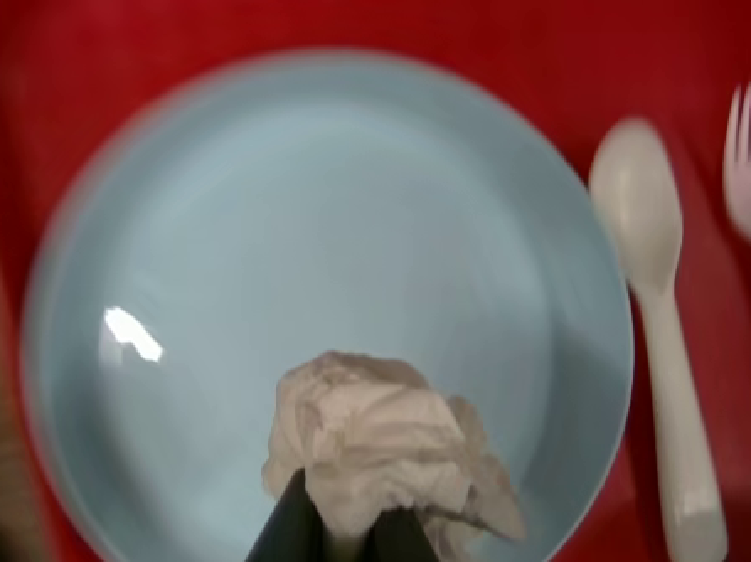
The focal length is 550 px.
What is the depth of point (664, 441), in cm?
18.8
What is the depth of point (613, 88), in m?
0.189
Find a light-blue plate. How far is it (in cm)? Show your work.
Position in the image: (327, 207)
Opposite edges: (24, 329), (630, 325)
Span in the image = √((630 − 24)² + (329 − 325)²) = 606 px
Actual span ≈ 18.8 cm
Distance from the camera = focal length × actual span / span in the image = 550 × 18.8 / 606 = 17.1 cm
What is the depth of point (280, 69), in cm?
16.6
